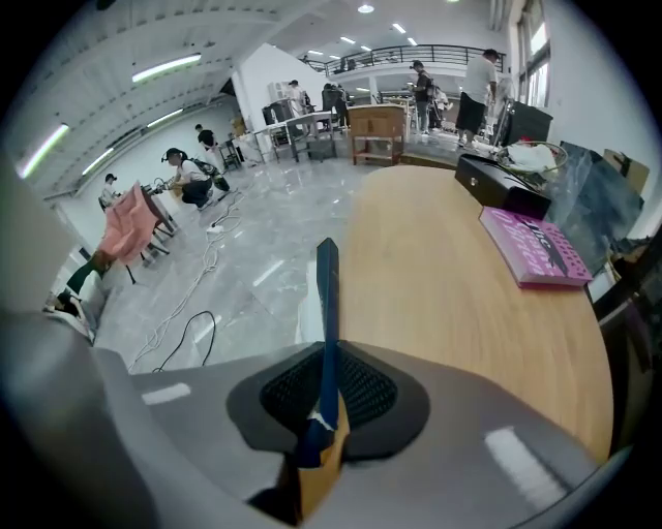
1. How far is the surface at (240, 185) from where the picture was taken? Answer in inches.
~88.2 inches
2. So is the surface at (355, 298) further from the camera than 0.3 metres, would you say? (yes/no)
no
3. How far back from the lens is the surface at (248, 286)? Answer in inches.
~31.6 inches
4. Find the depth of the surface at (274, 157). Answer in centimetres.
~322.9 centimetres
